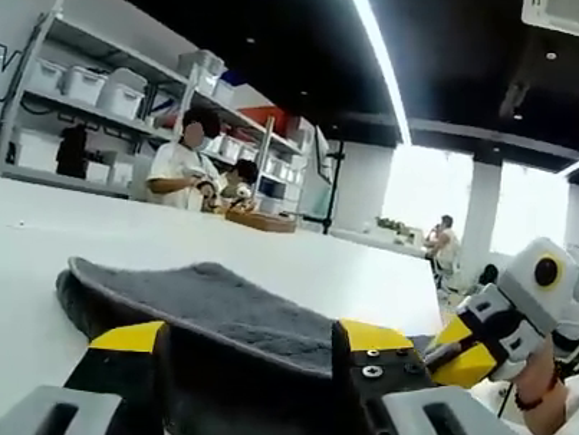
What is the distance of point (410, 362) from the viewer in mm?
84

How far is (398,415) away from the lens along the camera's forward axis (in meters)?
0.058

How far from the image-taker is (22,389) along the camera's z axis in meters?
0.105

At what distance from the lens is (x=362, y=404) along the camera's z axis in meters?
0.066

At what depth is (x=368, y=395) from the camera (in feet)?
0.230

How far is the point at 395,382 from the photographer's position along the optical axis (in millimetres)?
75

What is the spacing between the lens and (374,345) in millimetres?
98
